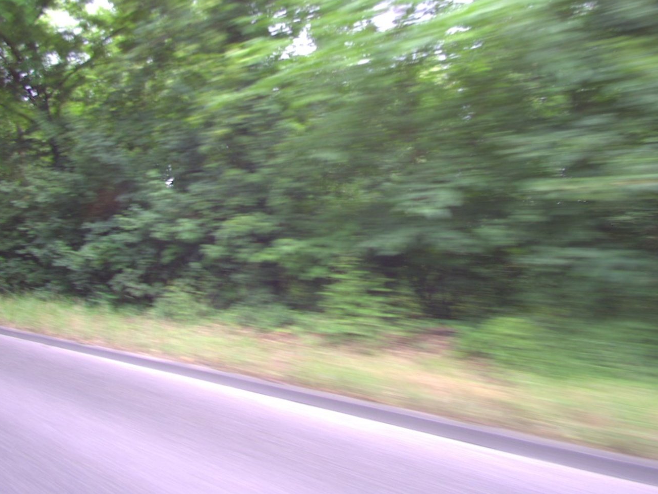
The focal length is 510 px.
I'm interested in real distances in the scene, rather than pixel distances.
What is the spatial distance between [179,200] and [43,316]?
3320 millimetres

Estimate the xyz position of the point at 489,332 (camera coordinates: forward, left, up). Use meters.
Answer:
(6.83, -2.03, -1.06)

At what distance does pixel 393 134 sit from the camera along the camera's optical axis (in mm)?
7520

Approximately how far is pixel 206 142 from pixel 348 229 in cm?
352

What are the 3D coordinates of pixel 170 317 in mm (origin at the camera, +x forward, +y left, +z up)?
(9435, 3043, -1318)

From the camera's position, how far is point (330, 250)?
26.2 ft

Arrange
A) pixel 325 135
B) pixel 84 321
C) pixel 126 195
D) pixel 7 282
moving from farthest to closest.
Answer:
pixel 7 282
pixel 126 195
pixel 84 321
pixel 325 135

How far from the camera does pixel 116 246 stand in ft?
33.5

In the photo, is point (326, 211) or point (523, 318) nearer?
point (523, 318)

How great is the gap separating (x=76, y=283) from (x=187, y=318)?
172 inches

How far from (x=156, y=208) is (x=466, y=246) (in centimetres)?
564

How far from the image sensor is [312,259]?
826 cm

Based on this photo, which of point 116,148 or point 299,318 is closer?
point 299,318

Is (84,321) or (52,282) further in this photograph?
(52,282)

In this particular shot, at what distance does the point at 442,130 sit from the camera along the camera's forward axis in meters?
7.51

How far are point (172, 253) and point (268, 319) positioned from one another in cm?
290

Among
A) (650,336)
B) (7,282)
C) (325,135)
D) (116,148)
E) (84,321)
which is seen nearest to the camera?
(650,336)

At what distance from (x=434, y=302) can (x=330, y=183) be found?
12.3ft

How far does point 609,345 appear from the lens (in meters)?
5.35

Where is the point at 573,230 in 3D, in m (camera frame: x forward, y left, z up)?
(6.04, -2.69, 0.18)

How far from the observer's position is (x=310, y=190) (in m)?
8.62

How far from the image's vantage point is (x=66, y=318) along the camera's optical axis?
358 inches

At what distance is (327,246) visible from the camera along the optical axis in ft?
27.0
